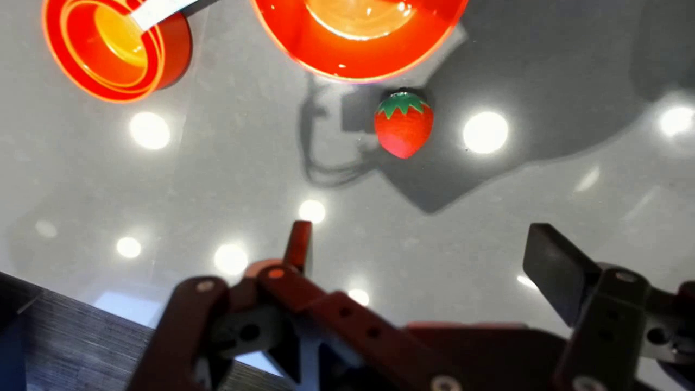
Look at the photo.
Weighing the point at (81, 181) against the point at (677, 57) for camera distance, the nearer is the point at (677, 57).
The point at (574, 61) sits 29.4 cm from the camera.
The estimated depth of the point at (266, 33) from the camera is 31.2 cm.
The camera's distance to the point at (75, 28) comes out to 28.9 cm.
From the point at (75, 28) to the point at (574, 61) it is 36.6 cm.
The z-distance from the camera to the point at (364, 90) is 32.4 cm.
Going straight from the point at (266, 33) to the point at (364, 90) covers 8.9 cm.
